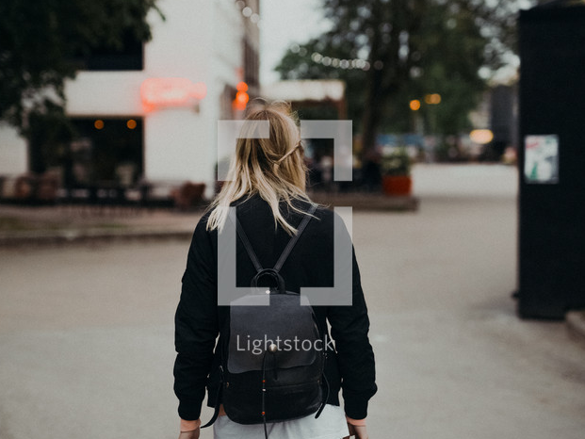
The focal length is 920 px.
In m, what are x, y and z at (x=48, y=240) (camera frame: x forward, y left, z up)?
(15.64, 4.17, -0.36)

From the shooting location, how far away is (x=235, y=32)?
3350cm

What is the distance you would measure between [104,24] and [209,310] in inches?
582

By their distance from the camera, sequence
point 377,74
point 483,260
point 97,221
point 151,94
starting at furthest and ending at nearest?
1. point 377,74
2. point 151,94
3. point 97,221
4. point 483,260

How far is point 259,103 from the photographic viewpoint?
9.23ft

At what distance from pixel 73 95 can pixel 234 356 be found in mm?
24591

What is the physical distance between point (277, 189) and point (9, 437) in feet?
10.9

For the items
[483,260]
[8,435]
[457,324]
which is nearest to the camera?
[8,435]

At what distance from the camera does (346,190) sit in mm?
29320

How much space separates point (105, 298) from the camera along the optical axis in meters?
10.6

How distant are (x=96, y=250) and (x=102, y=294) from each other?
16.6 ft

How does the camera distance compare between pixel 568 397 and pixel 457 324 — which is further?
pixel 457 324

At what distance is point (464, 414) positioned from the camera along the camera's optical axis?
583 centimetres

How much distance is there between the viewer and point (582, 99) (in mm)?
9167

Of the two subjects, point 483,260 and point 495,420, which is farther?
point 483,260

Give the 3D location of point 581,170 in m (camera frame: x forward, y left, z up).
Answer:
(9.16, -2.88, 0.49)

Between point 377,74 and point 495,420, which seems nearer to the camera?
point 495,420

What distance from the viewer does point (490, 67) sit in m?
30.7

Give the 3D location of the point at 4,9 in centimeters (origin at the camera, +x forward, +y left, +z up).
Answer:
(1483, 467, 339)

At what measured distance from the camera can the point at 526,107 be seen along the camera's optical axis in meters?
9.23

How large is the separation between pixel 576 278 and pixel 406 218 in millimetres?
14058

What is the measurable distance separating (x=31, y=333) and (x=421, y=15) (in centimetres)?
2216

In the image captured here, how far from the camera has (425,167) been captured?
79573 mm
